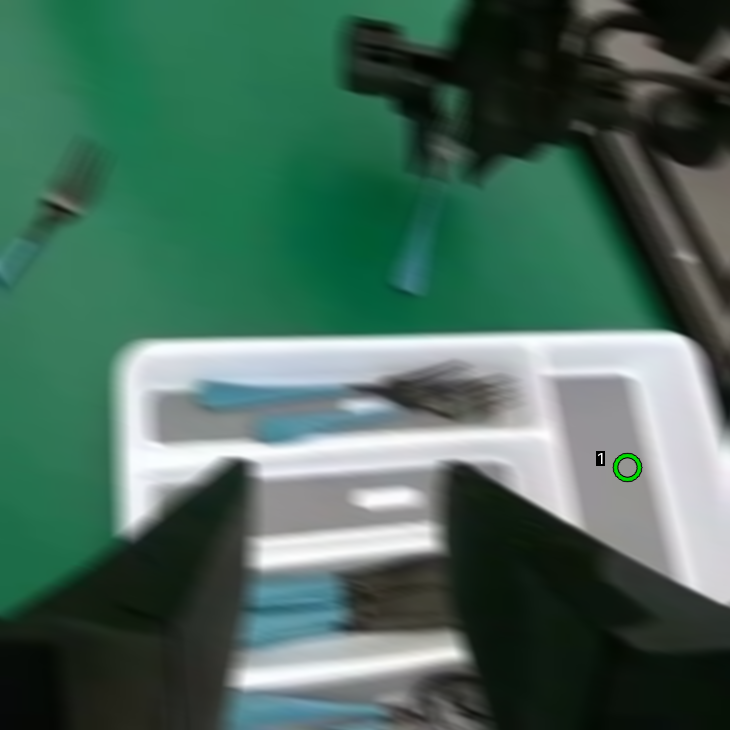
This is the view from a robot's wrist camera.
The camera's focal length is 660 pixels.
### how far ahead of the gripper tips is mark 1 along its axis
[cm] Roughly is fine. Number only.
31

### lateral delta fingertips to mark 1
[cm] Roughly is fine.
23 right

